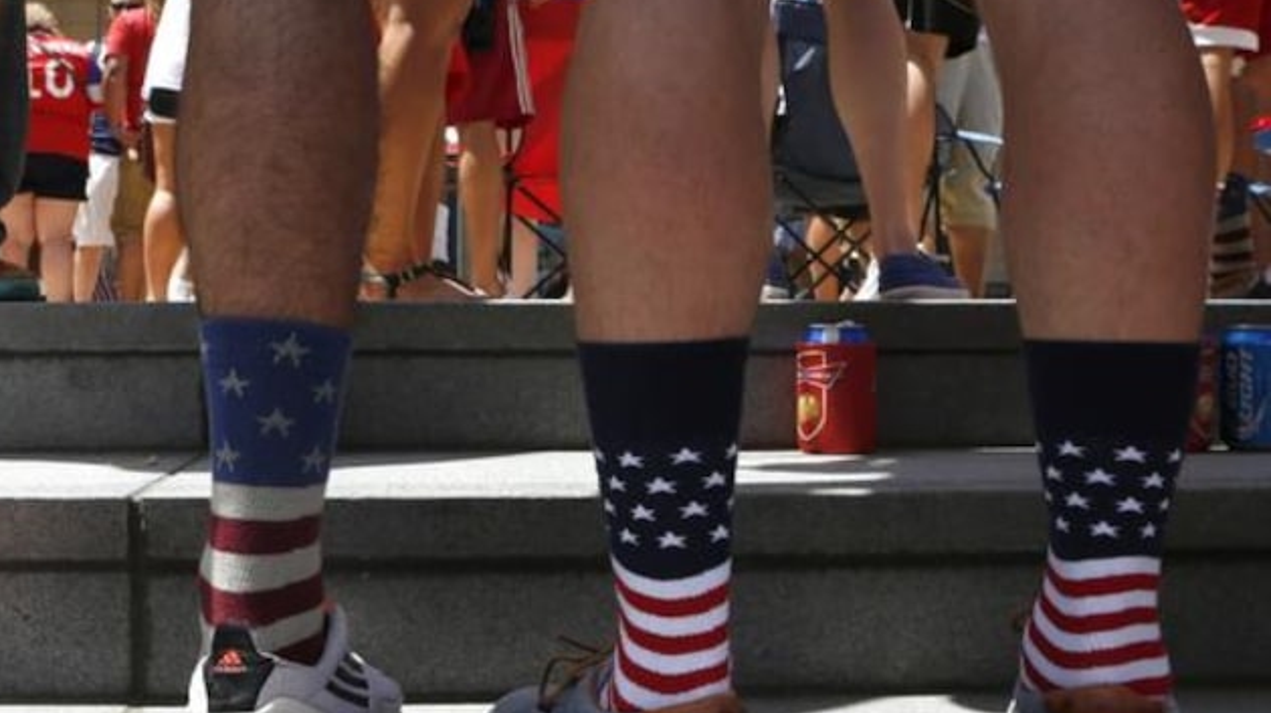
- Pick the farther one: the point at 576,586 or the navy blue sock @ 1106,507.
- the point at 576,586
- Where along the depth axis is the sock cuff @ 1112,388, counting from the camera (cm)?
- 149 cm
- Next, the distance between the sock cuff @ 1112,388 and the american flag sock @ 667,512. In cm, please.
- 29 cm
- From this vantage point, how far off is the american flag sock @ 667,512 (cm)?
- 146 cm
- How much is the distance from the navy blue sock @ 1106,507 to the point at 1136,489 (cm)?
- 2 cm
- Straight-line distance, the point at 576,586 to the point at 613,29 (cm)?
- 52 cm
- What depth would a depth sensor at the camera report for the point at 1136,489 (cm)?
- 148 cm
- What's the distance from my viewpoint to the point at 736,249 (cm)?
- 146 cm
